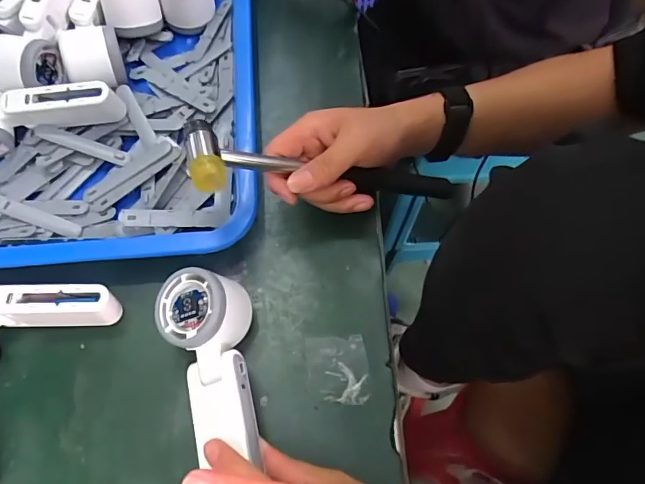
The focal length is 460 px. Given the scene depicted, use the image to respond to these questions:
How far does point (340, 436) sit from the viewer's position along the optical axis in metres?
0.340

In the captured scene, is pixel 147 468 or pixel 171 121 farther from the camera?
pixel 171 121

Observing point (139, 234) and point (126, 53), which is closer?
point (139, 234)

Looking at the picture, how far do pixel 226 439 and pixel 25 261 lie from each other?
223 millimetres

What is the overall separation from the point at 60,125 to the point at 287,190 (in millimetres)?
250

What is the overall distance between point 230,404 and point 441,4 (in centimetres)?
48.6

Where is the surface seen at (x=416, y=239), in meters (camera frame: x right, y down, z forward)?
(0.218, -0.006, 1.086)

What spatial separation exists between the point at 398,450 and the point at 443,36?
0.468 meters

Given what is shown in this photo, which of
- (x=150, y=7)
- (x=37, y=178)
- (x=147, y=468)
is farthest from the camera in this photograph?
(x=150, y=7)

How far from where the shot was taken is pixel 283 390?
1.156 feet

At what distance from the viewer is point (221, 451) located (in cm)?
29.0

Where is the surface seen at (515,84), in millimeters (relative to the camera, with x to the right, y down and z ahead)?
(173, -142, 426)

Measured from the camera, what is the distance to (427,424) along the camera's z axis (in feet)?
2.775

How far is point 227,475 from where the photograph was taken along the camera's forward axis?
0.753 ft

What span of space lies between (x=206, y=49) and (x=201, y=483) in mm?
419

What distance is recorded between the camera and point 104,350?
368 millimetres

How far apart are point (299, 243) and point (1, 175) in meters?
0.298

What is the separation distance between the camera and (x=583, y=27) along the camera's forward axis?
59.9 cm

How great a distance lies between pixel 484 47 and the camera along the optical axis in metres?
0.582

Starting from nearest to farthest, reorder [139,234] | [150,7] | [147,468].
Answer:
[147,468] < [139,234] < [150,7]

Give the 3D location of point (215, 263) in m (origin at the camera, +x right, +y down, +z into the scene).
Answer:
(-0.094, 0.019, 0.394)

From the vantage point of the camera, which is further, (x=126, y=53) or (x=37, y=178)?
(x=126, y=53)

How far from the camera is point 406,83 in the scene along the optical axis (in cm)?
43.4
